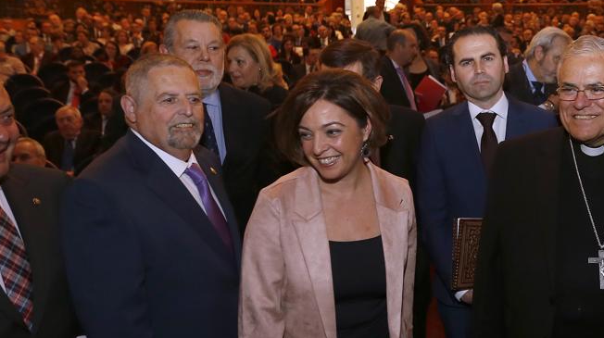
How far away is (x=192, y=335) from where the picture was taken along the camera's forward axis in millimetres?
2147

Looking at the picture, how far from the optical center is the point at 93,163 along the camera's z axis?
2202mm

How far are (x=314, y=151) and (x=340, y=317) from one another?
1.85ft

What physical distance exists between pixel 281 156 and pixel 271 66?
2.17 m

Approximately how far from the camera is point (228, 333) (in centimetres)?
221

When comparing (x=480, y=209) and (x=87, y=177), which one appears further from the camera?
(x=480, y=209)

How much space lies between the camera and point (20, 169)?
230cm

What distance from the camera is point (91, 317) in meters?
2.04

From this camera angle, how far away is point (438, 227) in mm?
2792

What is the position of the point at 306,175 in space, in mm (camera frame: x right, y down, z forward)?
(20, 24, 2188)

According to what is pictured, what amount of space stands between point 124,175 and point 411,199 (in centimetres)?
97

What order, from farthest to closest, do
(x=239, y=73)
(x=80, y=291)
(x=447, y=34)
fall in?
(x=447, y=34) > (x=239, y=73) > (x=80, y=291)

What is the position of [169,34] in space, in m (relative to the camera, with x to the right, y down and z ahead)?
(-0.66, -0.68, 3.42)

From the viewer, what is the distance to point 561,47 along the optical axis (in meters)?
4.36

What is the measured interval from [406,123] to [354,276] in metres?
1.35

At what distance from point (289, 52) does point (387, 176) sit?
12296 mm

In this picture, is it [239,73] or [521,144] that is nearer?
[521,144]

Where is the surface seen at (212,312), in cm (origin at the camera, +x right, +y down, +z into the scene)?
(-29, 49, 217)

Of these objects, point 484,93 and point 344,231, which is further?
point 484,93

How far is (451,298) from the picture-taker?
278 cm

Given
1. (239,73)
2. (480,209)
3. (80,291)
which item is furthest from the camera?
(239,73)

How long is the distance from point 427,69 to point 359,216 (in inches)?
152

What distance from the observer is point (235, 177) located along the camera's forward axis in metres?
3.35
